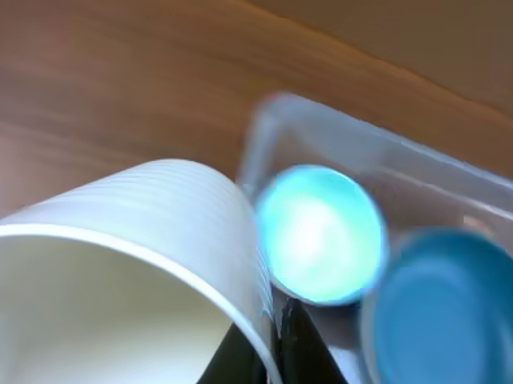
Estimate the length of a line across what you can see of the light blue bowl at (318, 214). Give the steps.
Actual size: about 12.6 cm
Edge pixels: (314, 165), (331, 304)
Size in the image = sqrt((331 - 314)^2 + (304 - 165)^2) = 140 px
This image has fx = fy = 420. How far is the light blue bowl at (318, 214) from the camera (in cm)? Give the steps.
Distance = focal length * actual size / size in the image = 420 * 12.6 / 140 = 37.8 cm
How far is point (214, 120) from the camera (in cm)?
45.3
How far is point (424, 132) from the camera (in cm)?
54.5
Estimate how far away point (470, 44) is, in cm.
51.4
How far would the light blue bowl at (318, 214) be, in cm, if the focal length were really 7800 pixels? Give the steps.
Distance = focal length * actual size / size in the image = 7800 * 12.6 / 140 = 702.0 cm
